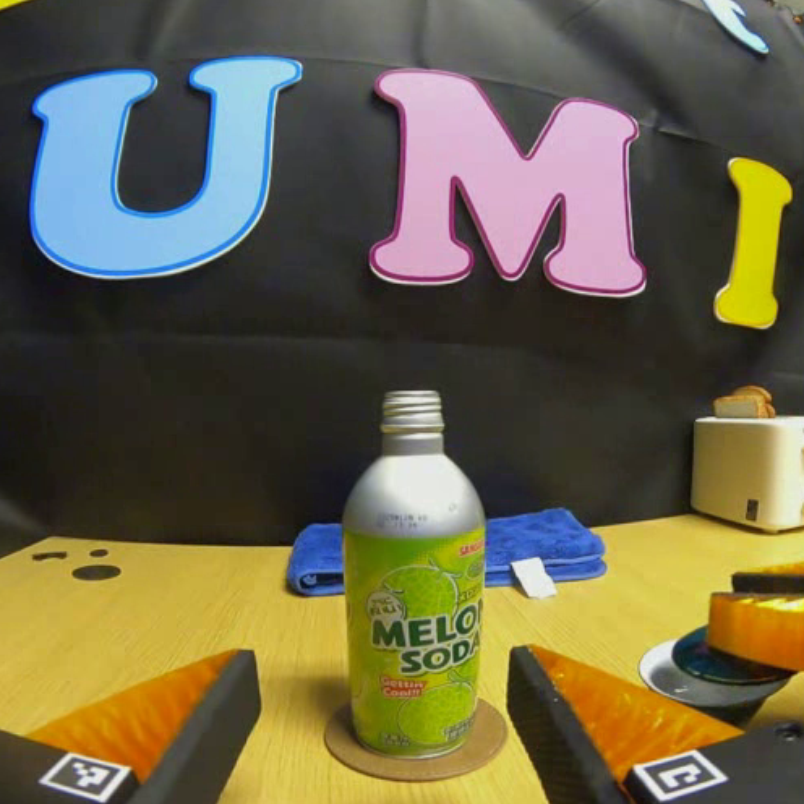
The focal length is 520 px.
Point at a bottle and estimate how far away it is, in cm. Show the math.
Position in the image: (417, 511)
Edges: (344, 574), (483, 574)
Size in the image = 483 - 344 = 139 px
True size: about 5.3 cm
Depth = focal length * true size / size in the image = 520 * 5.3 / 139 = 19.8 cm
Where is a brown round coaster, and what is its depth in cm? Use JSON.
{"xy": [488, 727], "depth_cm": 20.2}
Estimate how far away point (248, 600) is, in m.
0.38
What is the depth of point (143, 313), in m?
0.46
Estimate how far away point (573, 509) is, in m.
0.55
